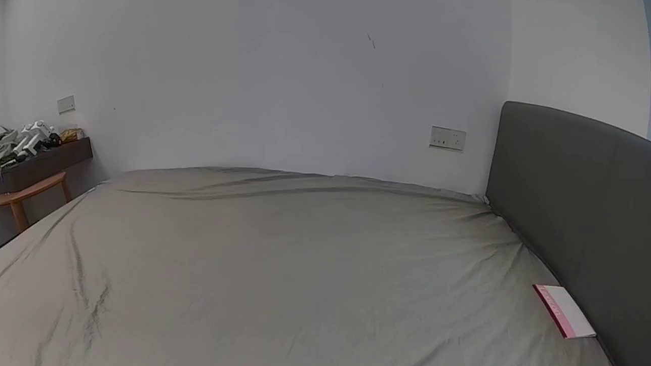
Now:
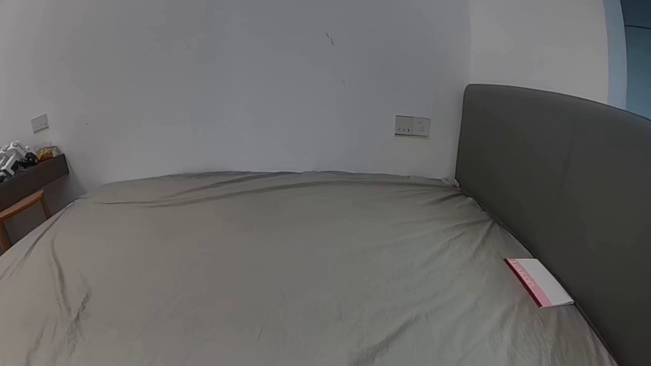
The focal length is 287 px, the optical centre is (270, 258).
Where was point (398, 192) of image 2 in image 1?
[429, 205]
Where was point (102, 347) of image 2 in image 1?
[121, 346]
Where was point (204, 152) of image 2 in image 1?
[234, 147]
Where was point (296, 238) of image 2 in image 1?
[329, 246]
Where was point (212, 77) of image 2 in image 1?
[248, 71]
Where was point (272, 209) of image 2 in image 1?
[303, 213]
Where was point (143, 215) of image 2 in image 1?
[168, 207]
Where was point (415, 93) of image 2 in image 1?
[453, 106]
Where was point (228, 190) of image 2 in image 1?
[257, 188]
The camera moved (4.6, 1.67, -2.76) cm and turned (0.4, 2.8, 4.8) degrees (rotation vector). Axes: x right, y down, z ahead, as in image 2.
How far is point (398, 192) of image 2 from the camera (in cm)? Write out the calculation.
Match in image 1: (429, 205)
Lens distortion: too large to triangulate
Estimated depth ~ 111.0 cm
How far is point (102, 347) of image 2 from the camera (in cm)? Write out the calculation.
Match in image 1: (121, 346)
Lens distortion: too large to triangulate
Estimated depth ~ 49.7 cm
